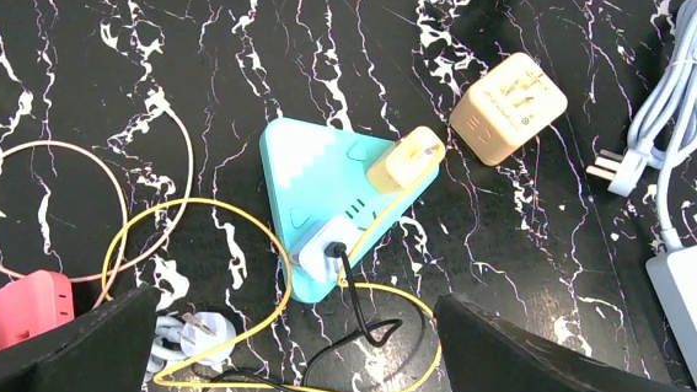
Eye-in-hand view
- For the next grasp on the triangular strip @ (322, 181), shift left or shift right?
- right
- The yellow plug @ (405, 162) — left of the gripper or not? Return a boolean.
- false
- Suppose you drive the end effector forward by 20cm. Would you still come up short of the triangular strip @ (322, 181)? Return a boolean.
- false
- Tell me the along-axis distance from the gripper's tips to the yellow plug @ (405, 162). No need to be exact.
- 16cm
